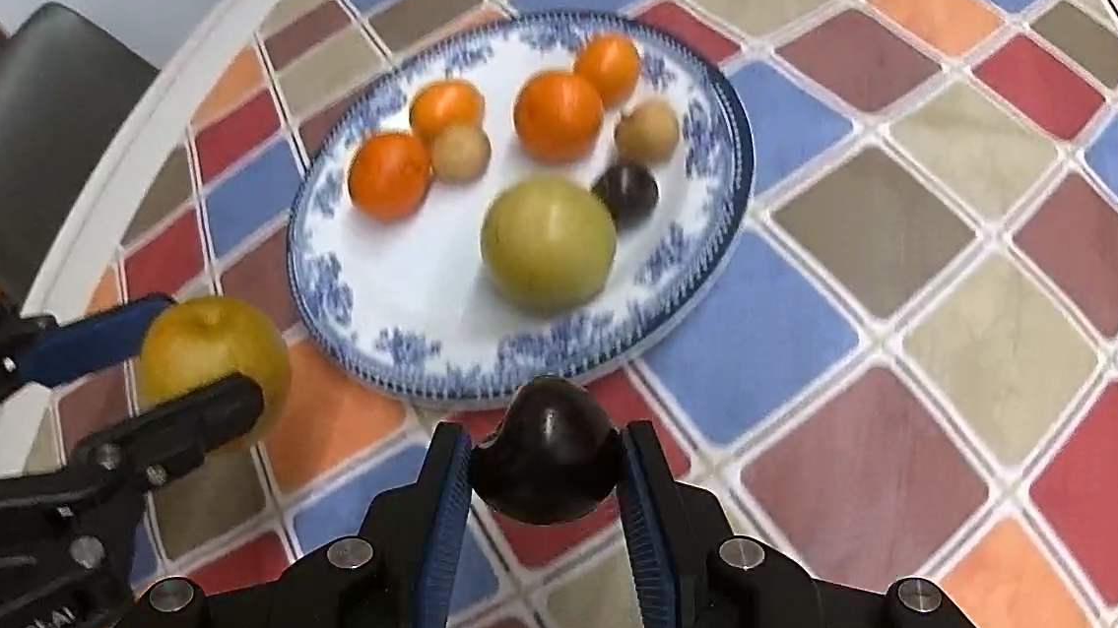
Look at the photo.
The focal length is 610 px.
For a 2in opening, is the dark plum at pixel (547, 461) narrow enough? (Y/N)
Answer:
Y.
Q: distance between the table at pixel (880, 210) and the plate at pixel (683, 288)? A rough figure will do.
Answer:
Roughly 4in in a straight line.
